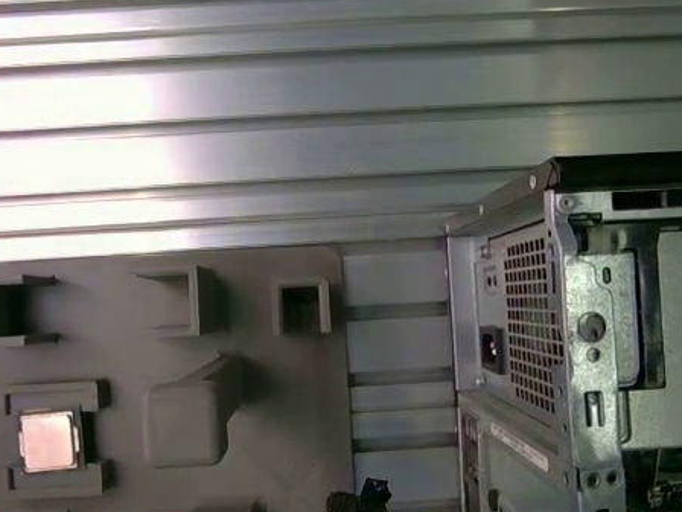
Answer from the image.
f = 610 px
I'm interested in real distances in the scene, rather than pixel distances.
Point (116, 145) lies at a distance from point (676, 395) of about 12.7 inches.
Checking point (160, 200) against point (527, 369), the one with less depth is point (527, 369).
The camera depth at point (168, 200) is 14.5 inches.
